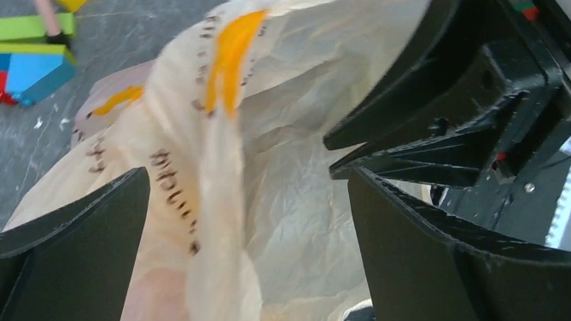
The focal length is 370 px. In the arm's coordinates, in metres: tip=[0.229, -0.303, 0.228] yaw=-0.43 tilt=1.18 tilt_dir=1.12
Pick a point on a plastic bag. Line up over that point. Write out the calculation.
Plastic bag: pixel (248, 265)
Going straight down, the gripper lands at: (247, 182)
Gap right in the picture ≈ 0.001 m
Gap up in the picture ≈ -0.036 m
Picture right, in the arm's axes = (cos(yaw), sin(yaw)) = (cos(-0.43), sin(-0.43)) = (0.909, -0.417)
Picture up, in the arm's axes = (-sin(yaw), cos(yaw)) = (0.417, 0.909)
Move = gap right × picture right + gap up × picture up = 0.001 × (0.909, -0.417) + (-0.036) × (0.417, 0.909) = (-0.014, -0.033) m
Goal = tip + move = (0.229, -0.303) + (-0.014, -0.033) = (0.215, -0.336) m
Length of the move = √((-0.014)² + (-0.033)²) = 0.036 m
Lined up to begin with (within 0.02 m)? 0.036 ≥ 0.02, so no
